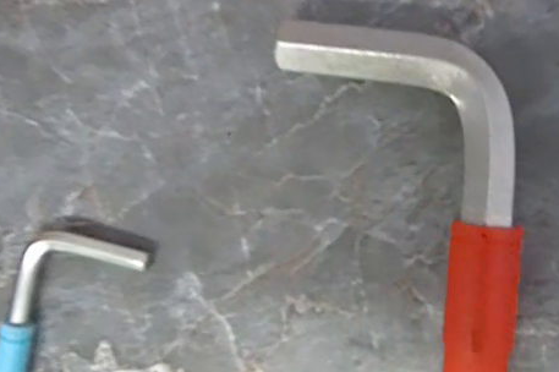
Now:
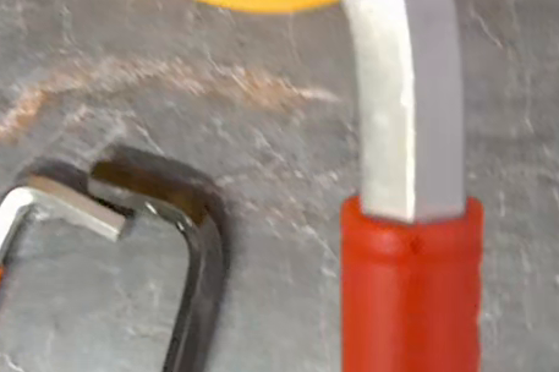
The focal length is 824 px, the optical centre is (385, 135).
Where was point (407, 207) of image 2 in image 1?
moved
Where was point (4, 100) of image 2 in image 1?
out of view
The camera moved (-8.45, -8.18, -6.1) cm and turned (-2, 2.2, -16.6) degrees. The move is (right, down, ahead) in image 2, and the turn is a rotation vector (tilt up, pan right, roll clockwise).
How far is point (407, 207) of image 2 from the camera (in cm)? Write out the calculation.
In image 1: it moved, so can't triangulate
Depth by eye ≈ 7.7 cm
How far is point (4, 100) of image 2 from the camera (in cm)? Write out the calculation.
In image 1: out of view, so can't triangulate
Depth by eye ≈ 25.9 cm
